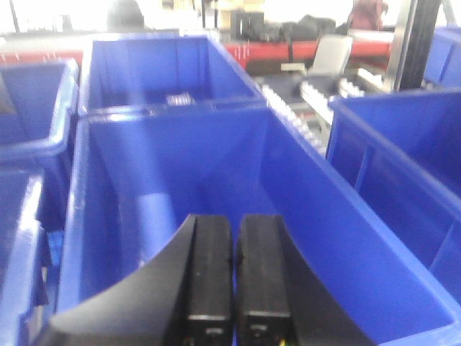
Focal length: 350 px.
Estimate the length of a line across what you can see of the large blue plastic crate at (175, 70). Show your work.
Physical span ≈ 34.2 cm
Edges: (82, 76), (239, 66)
Span in pixels = √((239 - 82)² + (76 - 66)²) = 157 px
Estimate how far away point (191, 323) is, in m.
0.077
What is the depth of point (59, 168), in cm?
50.0
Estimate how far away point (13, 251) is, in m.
0.361
